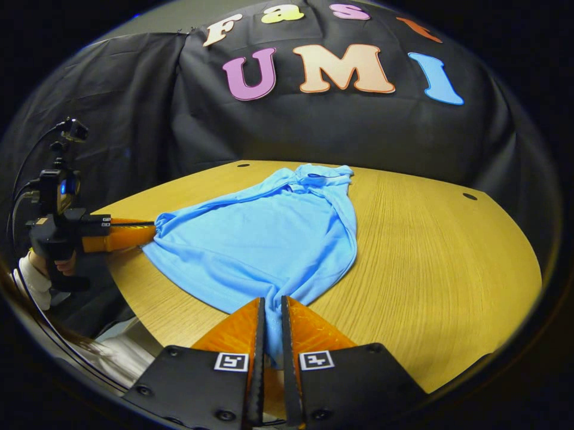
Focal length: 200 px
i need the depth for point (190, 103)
roughly 29.3 inches
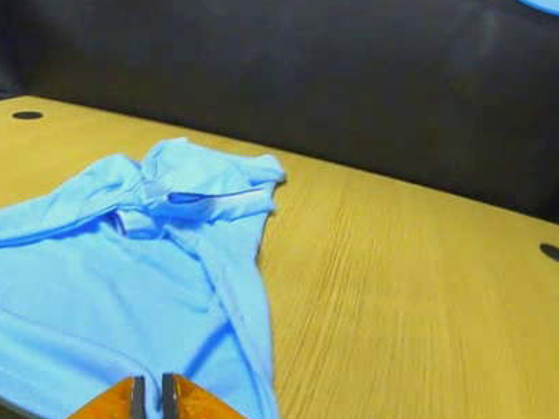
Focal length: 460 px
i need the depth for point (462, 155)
roughly 26.3 inches
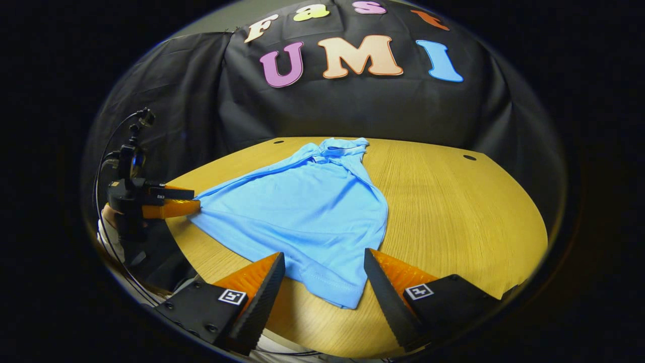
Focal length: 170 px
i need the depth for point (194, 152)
roughly 26.9 inches
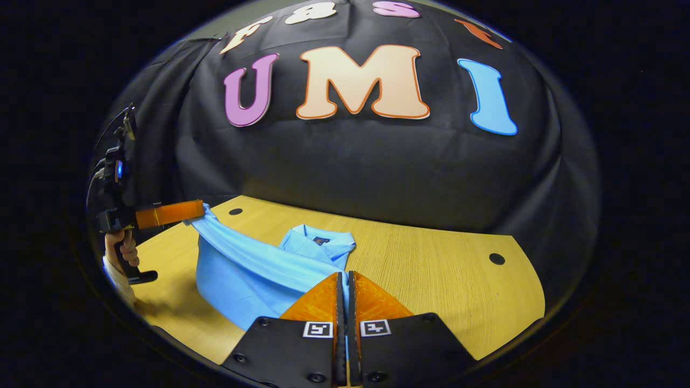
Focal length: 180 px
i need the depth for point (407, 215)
roughly 19.2 inches
